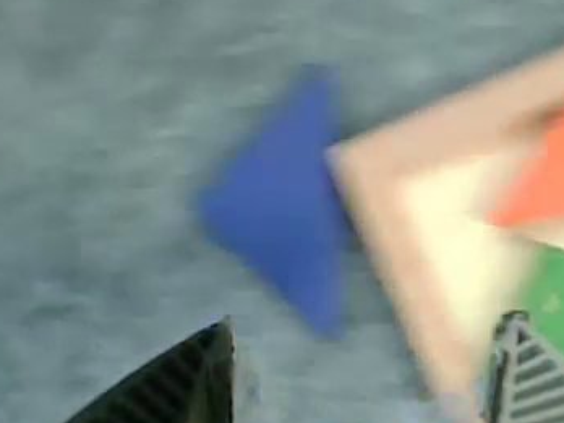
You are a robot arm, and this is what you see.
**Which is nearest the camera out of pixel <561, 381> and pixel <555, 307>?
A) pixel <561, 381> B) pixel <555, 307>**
A

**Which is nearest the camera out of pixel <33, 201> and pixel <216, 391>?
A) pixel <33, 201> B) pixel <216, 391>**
B

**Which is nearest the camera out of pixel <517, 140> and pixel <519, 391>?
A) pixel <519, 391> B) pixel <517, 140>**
A

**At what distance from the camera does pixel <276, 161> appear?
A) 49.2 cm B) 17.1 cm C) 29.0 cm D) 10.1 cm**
B

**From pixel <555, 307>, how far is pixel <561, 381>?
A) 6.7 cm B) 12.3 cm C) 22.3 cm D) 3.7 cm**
A

